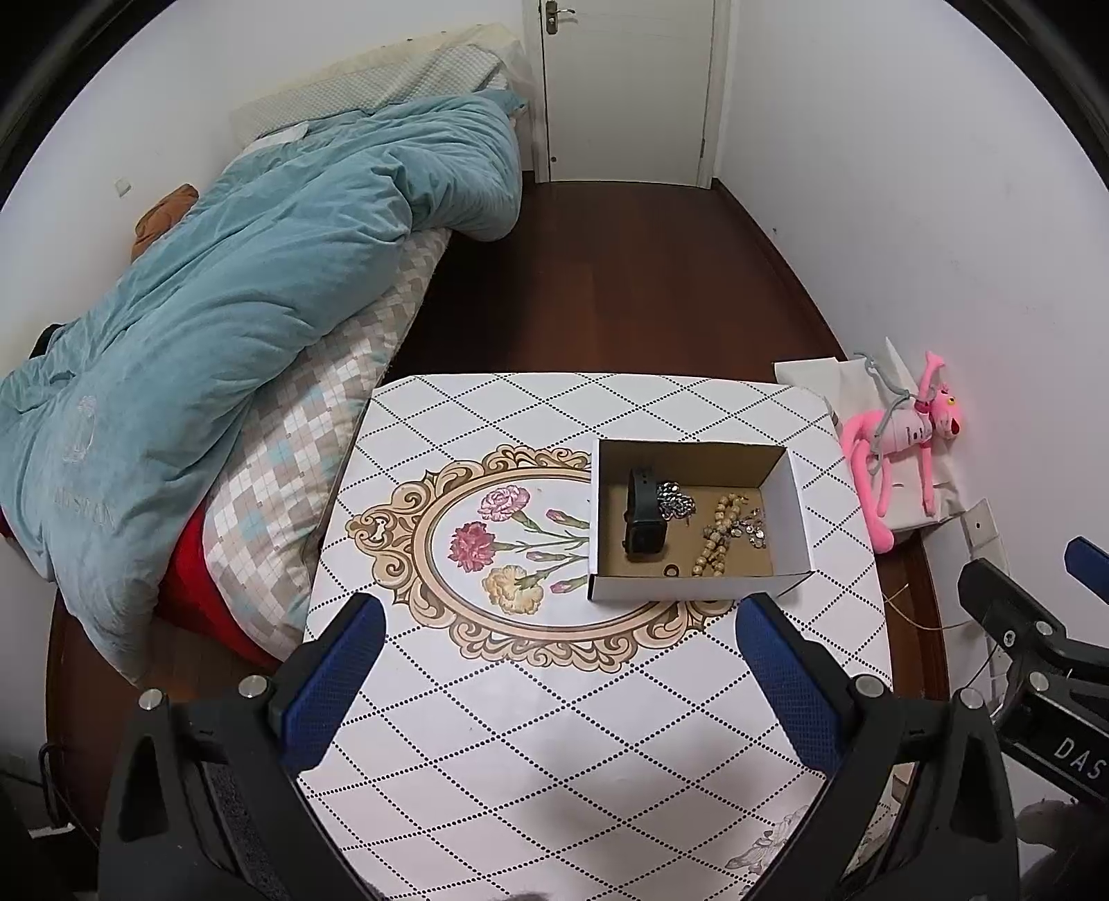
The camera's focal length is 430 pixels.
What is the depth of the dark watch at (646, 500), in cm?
36.5
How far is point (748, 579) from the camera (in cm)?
28.8
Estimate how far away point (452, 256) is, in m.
1.445
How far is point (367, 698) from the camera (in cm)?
30.5
